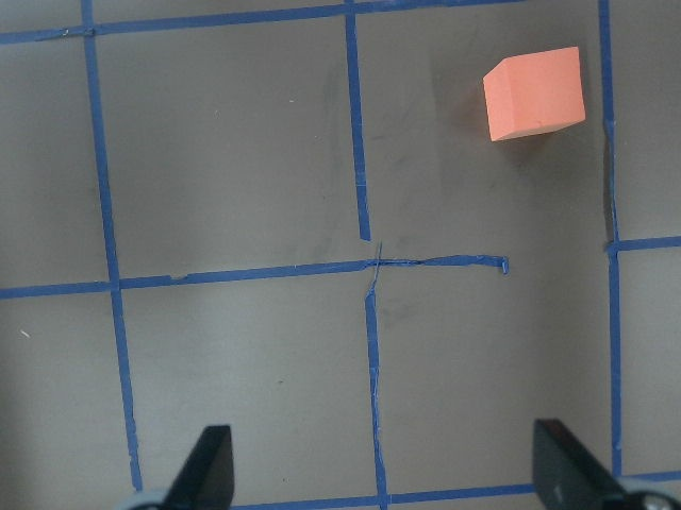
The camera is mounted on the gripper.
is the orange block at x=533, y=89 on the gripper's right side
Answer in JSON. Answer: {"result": true}
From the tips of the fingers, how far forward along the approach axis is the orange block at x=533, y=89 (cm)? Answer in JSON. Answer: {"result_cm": 26.7}
